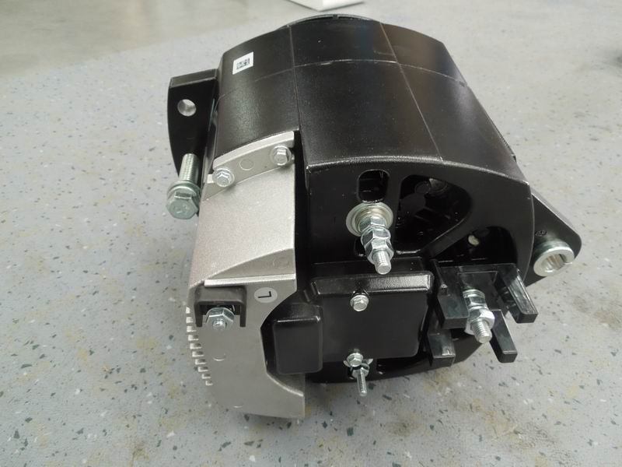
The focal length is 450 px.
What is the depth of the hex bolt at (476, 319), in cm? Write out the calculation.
Endpoints: (478, 289), (481, 343)
Physical span ≈ 3.1 cm
Span in pixels = sqrt((481 - 478)^2 + (343 - 289)^2) = 54 px
Distance from the camera = focal length * physical span / span in pixels = 450 * 3.1 / 54 = 25.8 cm
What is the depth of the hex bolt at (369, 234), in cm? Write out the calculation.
Endpoints: (377, 202), (379, 274)
Physical span ≈ 3.8 cm
Span in pixels = sqrt((379 - 377)^2 + (274 - 202)^2) = 72 px
Distance from the camera = focal length * physical span / span in pixels = 450 * 3.8 / 72 = 23.8 cm
